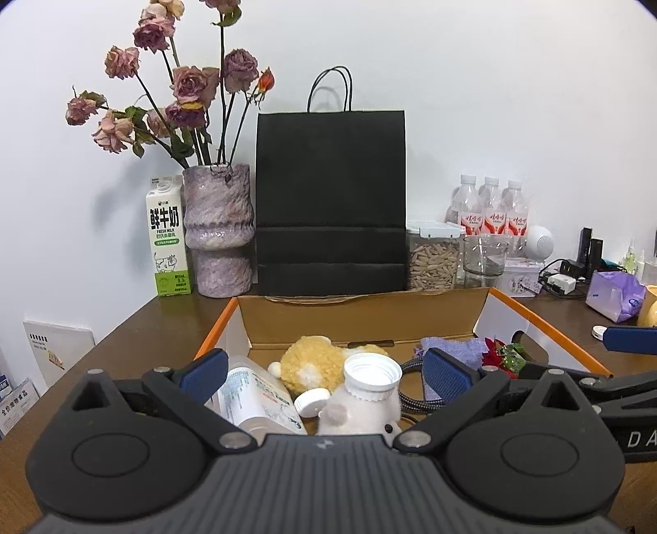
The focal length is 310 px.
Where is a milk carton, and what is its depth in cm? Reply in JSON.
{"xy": [168, 238], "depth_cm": 53.2}
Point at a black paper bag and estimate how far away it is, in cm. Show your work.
Position in the image: (331, 197)
Edge pixels: (256, 185), (405, 184)
Apparent size = sqrt((405 - 256)^2 + (185 - 184)^2) = 149 px
True size: about 25.1 cm
Distance from the camera = focal length * true size / apparent size = 310 * 25.1 / 149 = 52.2 cm
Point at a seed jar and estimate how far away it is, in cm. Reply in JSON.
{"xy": [433, 259], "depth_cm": 52.9}
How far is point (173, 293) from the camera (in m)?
0.56
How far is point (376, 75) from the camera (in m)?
0.53
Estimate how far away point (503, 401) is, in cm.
7.8
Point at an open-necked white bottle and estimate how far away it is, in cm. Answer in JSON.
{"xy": [372, 376], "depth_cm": 20.2}
